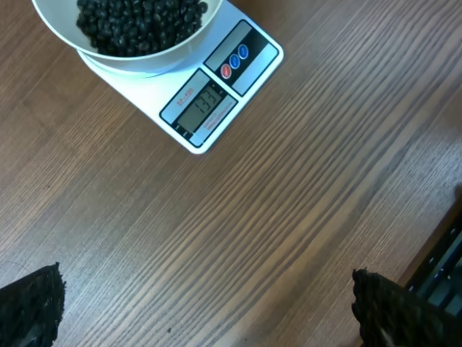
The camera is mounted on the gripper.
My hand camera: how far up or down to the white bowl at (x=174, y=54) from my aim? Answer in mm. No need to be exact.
Up 47 millimetres.
